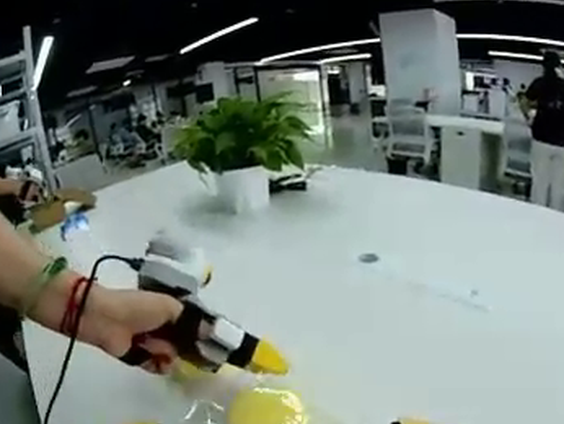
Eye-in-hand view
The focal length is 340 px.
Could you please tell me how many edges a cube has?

A cube has twelve edges.

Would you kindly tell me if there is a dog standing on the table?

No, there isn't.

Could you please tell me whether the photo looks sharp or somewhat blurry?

Somewhat blurry.

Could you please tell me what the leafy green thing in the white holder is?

It is a potted plant.

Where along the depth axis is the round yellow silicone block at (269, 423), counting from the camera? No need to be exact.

0.27 m.

